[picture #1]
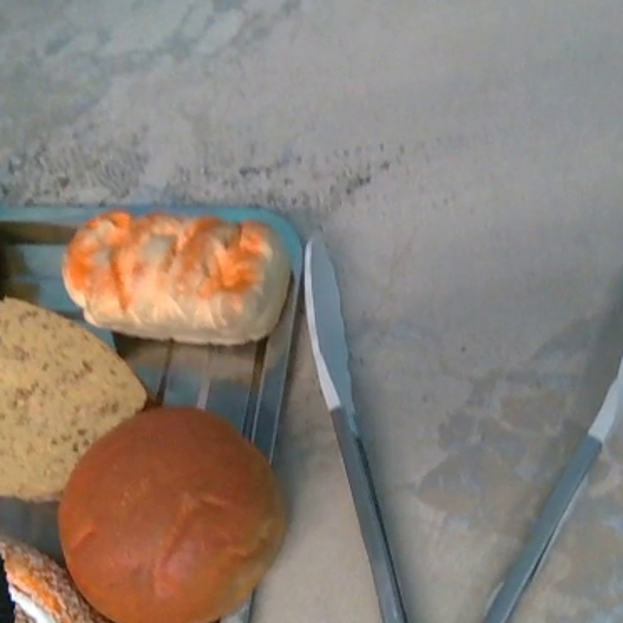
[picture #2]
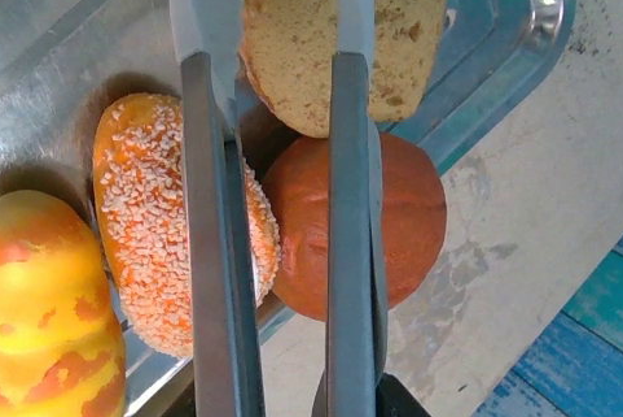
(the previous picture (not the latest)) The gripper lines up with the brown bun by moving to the left.
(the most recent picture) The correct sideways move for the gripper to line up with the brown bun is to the right.
